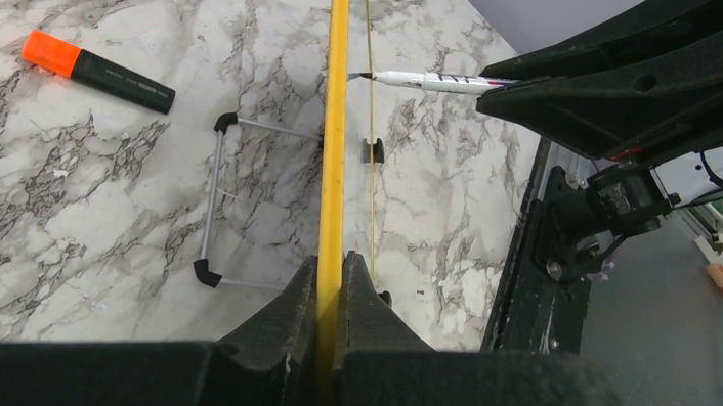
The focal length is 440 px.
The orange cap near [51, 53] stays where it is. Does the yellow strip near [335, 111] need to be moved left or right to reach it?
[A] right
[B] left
[B]
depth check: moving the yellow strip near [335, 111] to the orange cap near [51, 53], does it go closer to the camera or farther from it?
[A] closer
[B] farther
[B]
